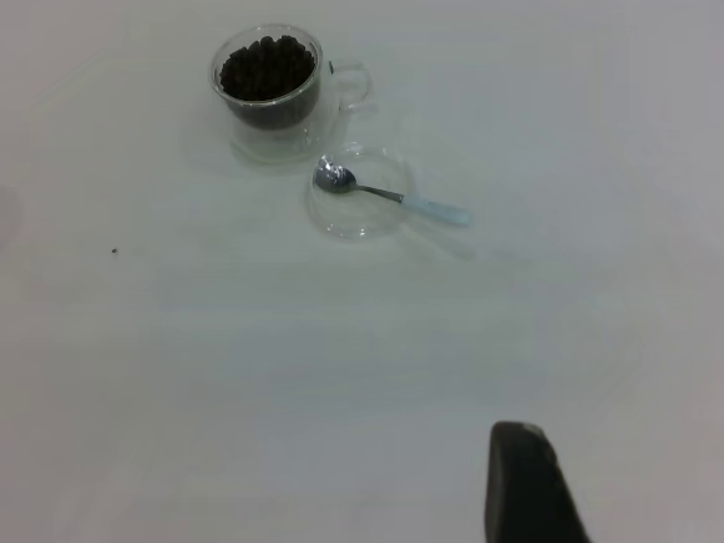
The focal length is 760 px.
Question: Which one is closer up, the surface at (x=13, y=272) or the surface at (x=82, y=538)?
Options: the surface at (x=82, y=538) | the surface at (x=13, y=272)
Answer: the surface at (x=82, y=538)

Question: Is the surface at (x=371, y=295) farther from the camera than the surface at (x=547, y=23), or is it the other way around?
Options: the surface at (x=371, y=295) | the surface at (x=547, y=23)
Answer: the surface at (x=547, y=23)

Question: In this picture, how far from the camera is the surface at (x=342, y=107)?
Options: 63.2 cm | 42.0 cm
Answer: 63.2 cm

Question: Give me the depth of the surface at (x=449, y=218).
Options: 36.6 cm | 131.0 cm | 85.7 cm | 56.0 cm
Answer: 56.0 cm

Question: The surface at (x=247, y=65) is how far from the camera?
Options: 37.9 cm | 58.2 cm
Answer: 58.2 cm

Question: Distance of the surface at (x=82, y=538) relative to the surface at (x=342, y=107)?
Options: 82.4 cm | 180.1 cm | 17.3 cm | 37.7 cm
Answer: 37.7 cm

